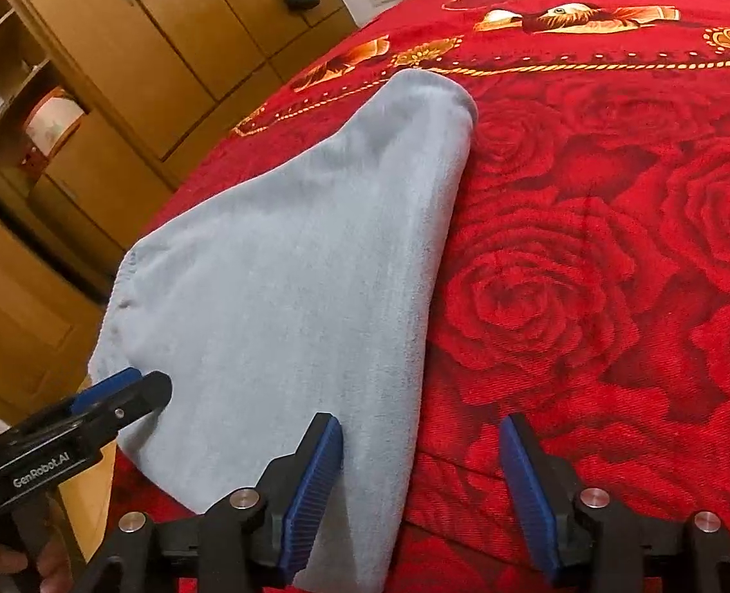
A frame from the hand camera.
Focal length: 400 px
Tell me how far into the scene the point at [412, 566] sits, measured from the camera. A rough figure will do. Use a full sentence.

In camera coordinates, the point at [412, 566] has a depth of 10 centimeters.

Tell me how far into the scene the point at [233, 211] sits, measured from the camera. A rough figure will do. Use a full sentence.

In camera coordinates, the point at [233, 211] has a depth of 24 centimeters.

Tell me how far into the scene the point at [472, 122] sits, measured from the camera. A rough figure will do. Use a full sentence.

In camera coordinates, the point at [472, 122] has a depth of 16 centimeters.

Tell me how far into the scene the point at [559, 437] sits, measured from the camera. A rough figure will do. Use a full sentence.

In camera coordinates, the point at [559, 437] has a depth of 10 centimeters.

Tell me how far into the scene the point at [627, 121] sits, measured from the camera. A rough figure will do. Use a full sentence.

In camera coordinates, the point at [627, 121] has a depth of 14 centimeters.

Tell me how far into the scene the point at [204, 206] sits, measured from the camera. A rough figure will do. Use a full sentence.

In camera coordinates, the point at [204, 206] has a depth of 26 centimeters.

